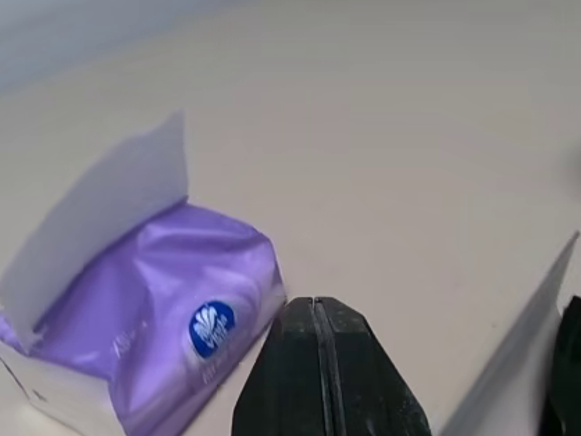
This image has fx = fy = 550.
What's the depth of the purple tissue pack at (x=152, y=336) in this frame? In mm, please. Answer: 223
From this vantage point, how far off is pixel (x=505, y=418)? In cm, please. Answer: 21.4
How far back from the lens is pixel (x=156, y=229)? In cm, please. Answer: 25.7
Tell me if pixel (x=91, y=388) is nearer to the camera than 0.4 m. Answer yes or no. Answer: Yes
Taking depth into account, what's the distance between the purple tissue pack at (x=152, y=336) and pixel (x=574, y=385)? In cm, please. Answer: 16.4
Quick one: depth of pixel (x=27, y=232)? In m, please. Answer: 0.435
